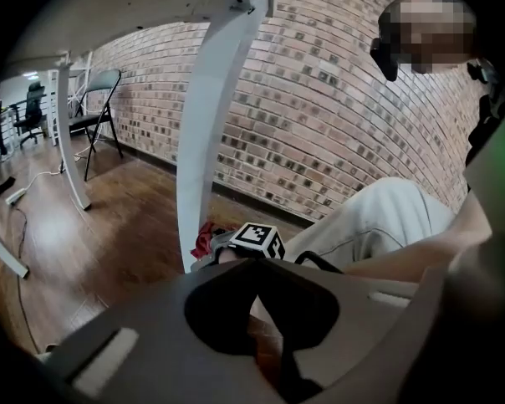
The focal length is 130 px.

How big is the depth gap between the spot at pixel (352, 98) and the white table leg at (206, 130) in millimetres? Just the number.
261

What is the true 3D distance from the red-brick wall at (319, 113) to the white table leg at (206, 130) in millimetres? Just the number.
626

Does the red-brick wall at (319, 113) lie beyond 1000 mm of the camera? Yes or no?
No

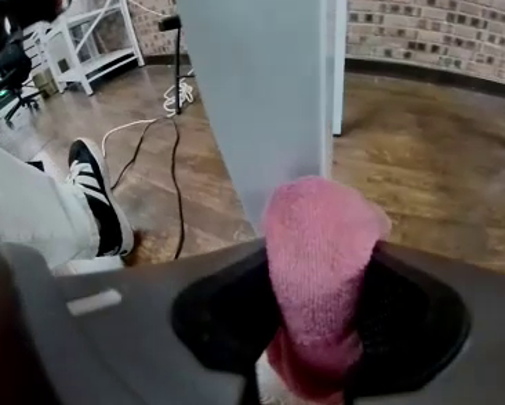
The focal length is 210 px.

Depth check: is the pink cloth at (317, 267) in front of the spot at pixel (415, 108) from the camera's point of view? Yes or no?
Yes

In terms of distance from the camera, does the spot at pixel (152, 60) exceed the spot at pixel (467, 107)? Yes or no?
Yes

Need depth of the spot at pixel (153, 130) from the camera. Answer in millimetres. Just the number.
877

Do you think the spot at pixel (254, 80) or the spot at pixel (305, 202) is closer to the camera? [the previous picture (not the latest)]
spot at pixel (254, 80)

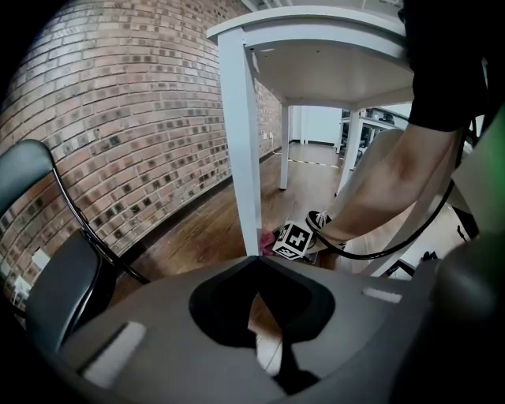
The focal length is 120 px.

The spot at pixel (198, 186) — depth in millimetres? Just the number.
889

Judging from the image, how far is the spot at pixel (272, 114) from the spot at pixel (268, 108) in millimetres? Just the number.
193

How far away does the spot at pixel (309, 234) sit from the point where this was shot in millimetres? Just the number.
279

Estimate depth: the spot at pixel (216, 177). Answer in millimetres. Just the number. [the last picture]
1039

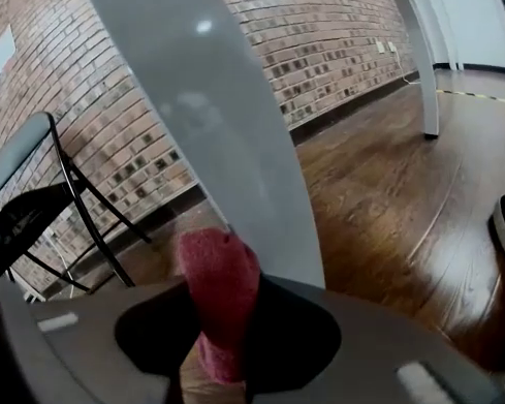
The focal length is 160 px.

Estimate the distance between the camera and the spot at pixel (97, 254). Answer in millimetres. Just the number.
615

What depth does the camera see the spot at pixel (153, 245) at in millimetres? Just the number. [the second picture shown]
541

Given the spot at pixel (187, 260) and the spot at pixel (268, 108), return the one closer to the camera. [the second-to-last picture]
spot at pixel (187, 260)

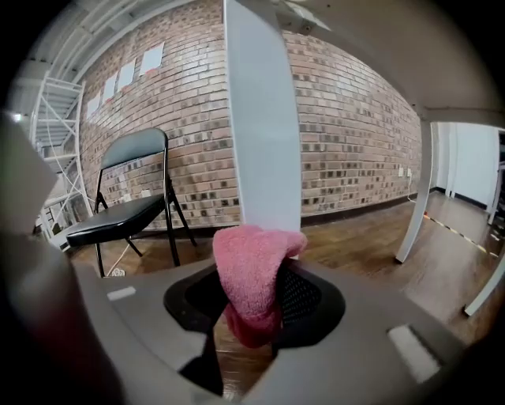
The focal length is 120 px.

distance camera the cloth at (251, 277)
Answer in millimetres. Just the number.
65

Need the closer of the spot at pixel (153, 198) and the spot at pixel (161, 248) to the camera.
spot at pixel (153, 198)

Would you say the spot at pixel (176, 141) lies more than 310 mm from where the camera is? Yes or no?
Yes

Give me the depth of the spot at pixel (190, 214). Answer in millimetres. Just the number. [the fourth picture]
680

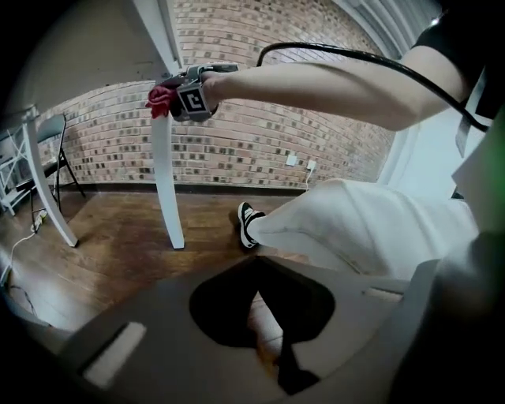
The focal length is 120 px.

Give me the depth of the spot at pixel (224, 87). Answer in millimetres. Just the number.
154

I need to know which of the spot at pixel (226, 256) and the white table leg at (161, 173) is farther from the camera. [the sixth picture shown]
spot at pixel (226, 256)

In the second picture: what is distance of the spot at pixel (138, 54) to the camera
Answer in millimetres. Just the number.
1615

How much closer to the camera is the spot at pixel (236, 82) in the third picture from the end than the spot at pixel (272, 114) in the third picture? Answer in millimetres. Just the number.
1761

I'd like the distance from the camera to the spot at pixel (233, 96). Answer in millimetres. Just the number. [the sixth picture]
164

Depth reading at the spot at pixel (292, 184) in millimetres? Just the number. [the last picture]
1203

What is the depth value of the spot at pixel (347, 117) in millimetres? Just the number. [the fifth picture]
638

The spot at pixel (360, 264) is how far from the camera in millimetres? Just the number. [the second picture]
74

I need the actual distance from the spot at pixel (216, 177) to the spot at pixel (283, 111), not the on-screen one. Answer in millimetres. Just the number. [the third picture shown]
771

